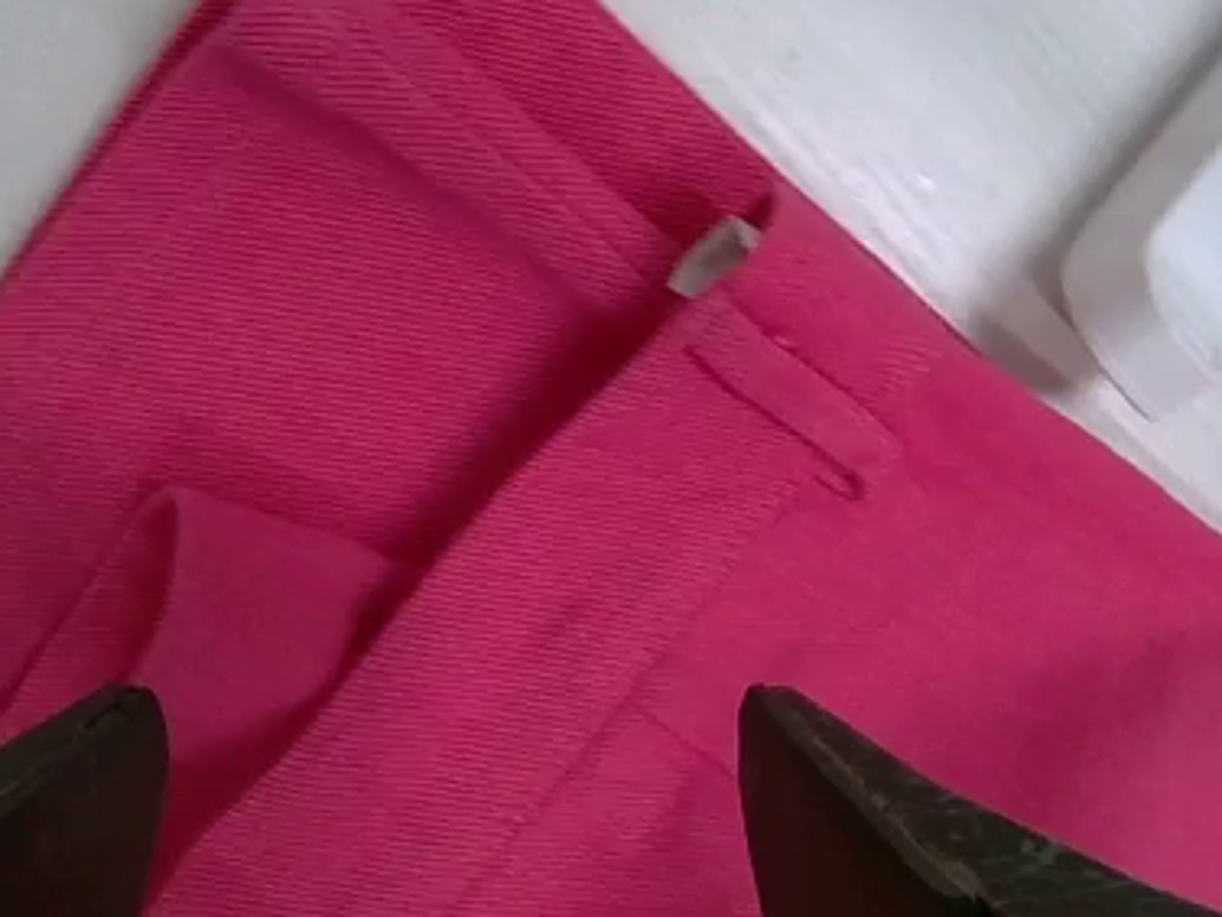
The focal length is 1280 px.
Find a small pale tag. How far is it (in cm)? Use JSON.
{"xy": [716, 258], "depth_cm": 21.7}
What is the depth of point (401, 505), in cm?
22.6
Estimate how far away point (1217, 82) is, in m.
0.241
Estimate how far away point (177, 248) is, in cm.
20.7
